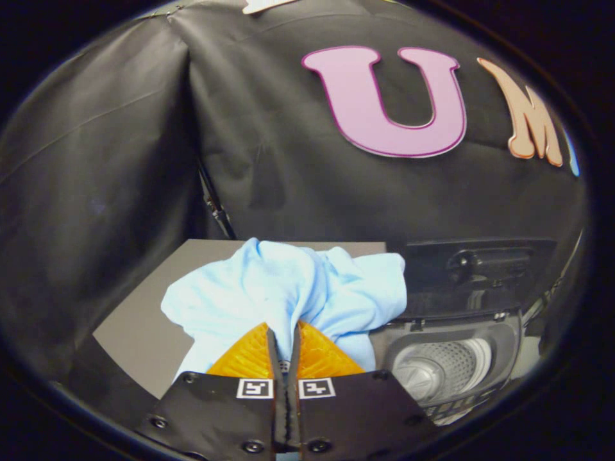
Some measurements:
Out of the spot at (x=447, y=201) and the grey worktop at (x=142, y=327), which is closer in? -> the grey worktop at (x=142, y=327)
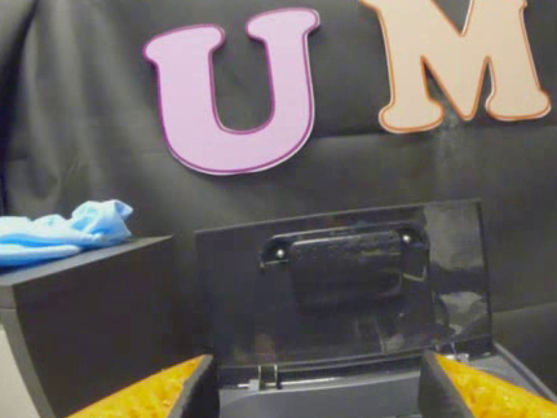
Out of the cabinet at (x=7, y=347) and the spot at (x=374, y=203), which is closer in? -> the cabinet at (x=7, y=347)
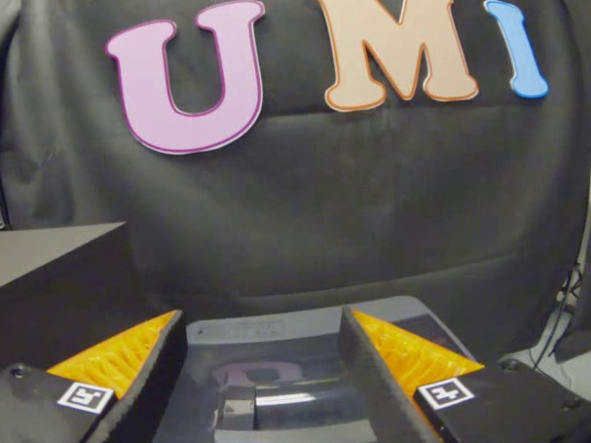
Out of the spot at (x=136, y=73) and the spot at (x=455, y=203), which is closer in? -> the spot at (x=136, y=73)
